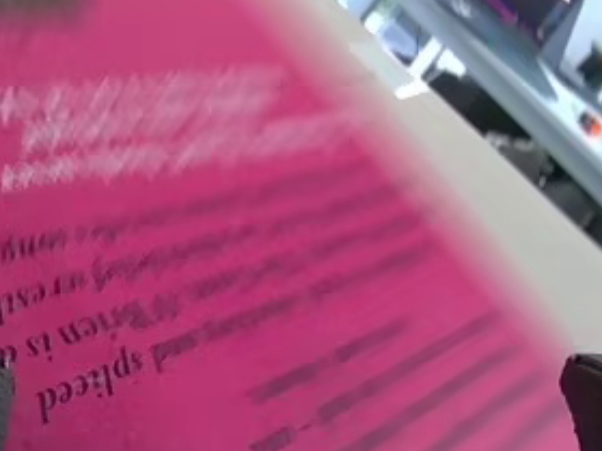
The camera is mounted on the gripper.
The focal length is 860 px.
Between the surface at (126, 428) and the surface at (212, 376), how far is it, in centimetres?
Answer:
Just about 2.2 centimetres.
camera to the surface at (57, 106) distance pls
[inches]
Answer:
Approximately 6.0 inches.
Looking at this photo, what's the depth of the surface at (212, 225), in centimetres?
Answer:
About 16.1 centimetres from the camera.
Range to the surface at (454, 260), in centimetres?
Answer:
That's 22.2 centimetres.
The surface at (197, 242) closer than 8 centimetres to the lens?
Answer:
no
